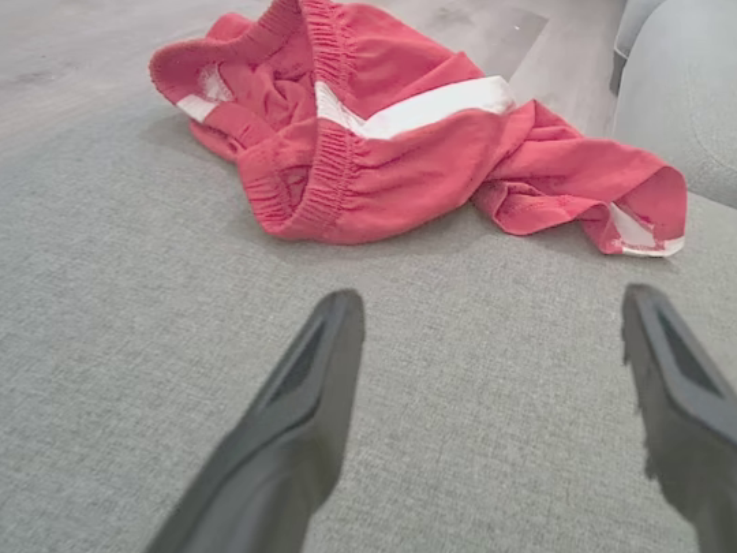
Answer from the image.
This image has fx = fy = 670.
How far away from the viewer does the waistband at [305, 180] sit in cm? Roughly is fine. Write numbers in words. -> Thirty-one centimetres.
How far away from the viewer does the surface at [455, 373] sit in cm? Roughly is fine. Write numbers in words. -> Twenty-six centimetres.
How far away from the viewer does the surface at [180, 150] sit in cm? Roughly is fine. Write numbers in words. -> Thirty-seven centimetres.
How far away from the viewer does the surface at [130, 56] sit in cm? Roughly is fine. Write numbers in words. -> One hundred twenty-nine centimetres.
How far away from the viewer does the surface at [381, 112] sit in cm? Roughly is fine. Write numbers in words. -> Thirty-two centimetres.
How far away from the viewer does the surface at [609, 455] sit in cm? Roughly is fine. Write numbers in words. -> Twenty-three centimetres.
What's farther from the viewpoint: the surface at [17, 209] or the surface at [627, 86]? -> The surface at [627, 86].
